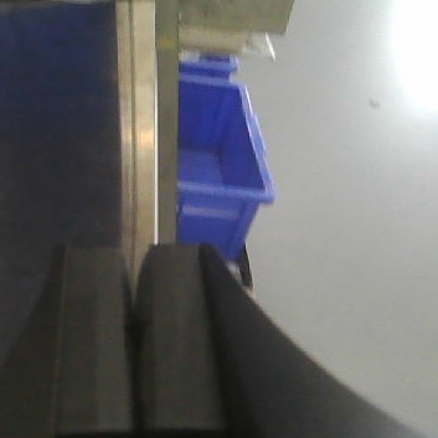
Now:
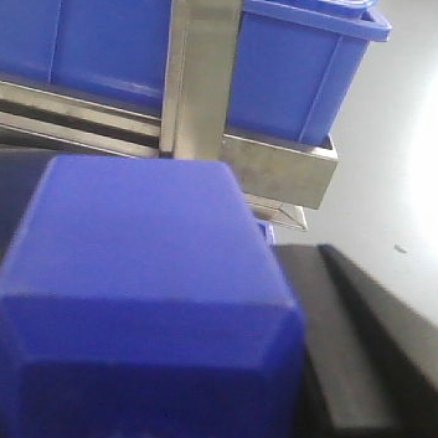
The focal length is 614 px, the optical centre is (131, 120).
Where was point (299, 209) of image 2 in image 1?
[266, 37]
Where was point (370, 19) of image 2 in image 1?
out of view
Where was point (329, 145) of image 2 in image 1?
out of view
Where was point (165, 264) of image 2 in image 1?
out of view
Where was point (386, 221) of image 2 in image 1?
[359, 81]
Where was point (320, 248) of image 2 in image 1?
on the gripper
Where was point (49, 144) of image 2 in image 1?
[0, 0]
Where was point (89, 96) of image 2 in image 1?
out of view
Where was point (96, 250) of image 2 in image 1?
out of view
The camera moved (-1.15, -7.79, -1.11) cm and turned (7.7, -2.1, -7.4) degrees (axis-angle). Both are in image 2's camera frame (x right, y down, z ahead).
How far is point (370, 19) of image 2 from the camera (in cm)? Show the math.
In image 1: out of view, so can't triangulate
Depth ≈ 62.9 cm
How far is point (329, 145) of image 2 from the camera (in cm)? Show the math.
In image 1: out of view, so can't triangulate
Depth ≈ 69.7 cm
